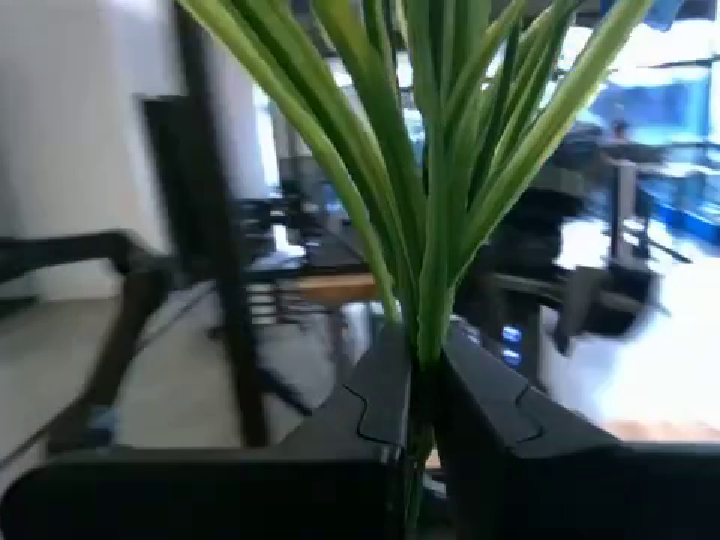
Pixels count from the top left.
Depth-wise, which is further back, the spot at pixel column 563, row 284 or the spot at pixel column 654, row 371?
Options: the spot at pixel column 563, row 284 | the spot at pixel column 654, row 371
the spot at pixel column 654, row 371
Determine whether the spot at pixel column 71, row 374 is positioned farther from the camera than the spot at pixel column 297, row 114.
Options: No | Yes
Yes
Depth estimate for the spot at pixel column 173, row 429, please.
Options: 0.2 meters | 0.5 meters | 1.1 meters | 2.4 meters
2.4 meters
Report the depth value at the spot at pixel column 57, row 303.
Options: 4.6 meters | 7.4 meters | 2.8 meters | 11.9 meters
4.6 meters
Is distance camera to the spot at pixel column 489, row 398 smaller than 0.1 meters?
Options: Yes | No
Yes
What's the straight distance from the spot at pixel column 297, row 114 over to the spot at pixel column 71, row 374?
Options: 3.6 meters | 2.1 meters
3.6 meters
